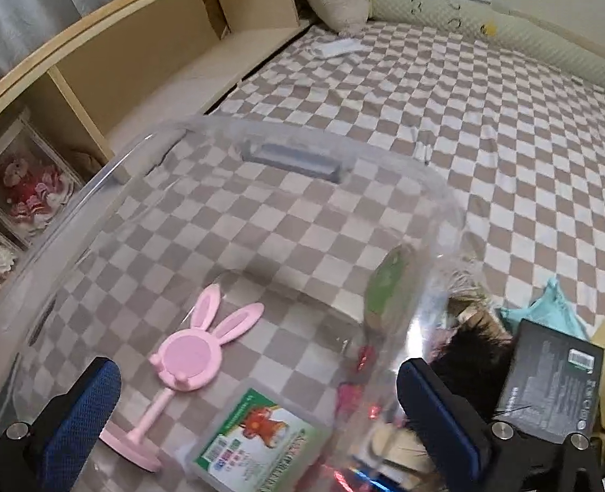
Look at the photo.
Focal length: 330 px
| how much farther point [150, 238] is than point [302, 329] | 0.087 m |
| true distance point [19, 408] to point [69, 290] | 0.208 m |
| measured depth of point [14, 249] | 0.383 m |
| point [69, 290] vs point [57, 365] nearer | Point [57, 365] |
| more distant of point [220, 46] / point [19, 408] | Point [220, 46] |
| real distance point [220, 46] to point [57, 365] | 0.893 m |
